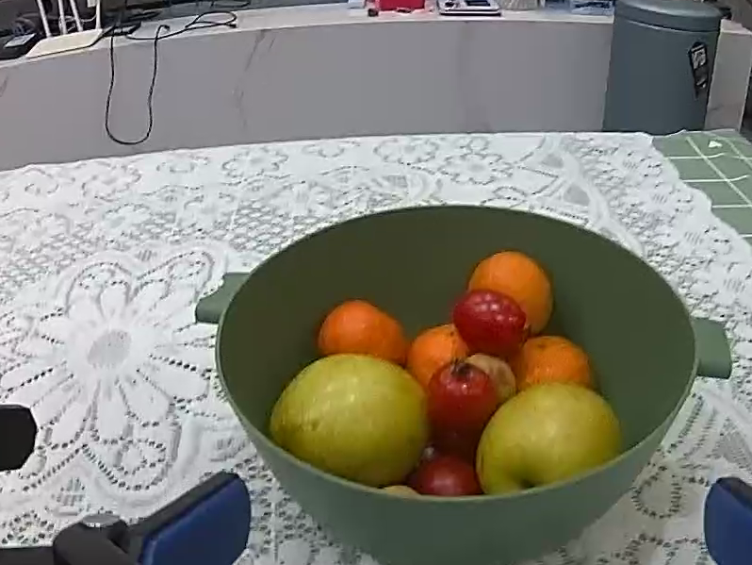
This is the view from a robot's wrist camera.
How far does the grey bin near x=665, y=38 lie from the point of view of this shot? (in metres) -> 1.423 m
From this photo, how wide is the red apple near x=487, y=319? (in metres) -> 0.036 m
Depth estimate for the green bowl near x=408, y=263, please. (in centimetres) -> 36.8 cm
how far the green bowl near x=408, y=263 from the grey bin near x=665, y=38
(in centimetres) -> 128.0 cm
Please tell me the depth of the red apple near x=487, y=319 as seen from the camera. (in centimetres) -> 32.2 cm
